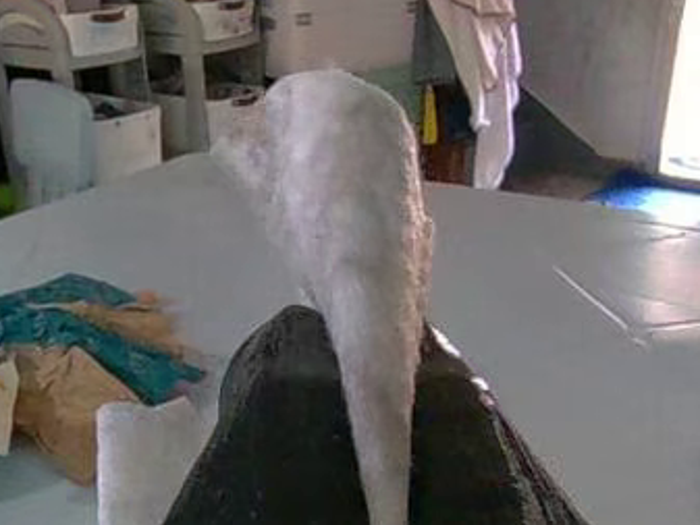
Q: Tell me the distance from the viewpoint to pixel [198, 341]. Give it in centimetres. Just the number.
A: 44.0
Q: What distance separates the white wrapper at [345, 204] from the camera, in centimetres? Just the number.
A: 8.0
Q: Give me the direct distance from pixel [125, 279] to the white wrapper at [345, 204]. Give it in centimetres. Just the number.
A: 46.0
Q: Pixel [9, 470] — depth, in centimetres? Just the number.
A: 33.1
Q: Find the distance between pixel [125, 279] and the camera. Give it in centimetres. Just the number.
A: 51.8
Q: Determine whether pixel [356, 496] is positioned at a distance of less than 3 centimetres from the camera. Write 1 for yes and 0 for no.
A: 0
